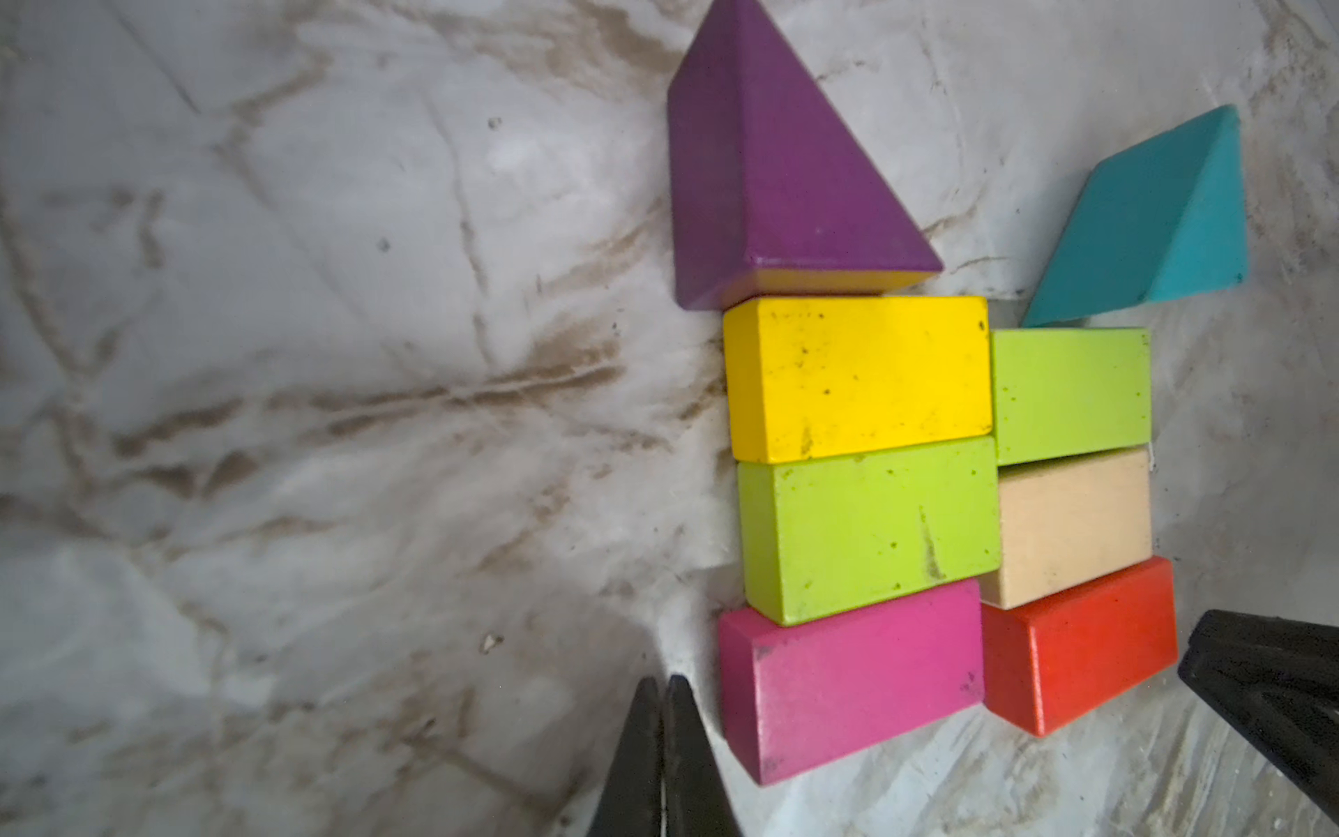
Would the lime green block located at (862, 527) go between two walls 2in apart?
Yes
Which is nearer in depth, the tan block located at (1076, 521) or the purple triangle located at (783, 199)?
The purple triangle
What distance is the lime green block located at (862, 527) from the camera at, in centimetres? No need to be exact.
Around 10cm
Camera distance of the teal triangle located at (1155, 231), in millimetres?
Around 112mm
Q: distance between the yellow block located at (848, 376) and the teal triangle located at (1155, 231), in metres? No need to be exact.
Around 0.09m
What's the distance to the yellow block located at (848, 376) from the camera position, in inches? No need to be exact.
Around 4in
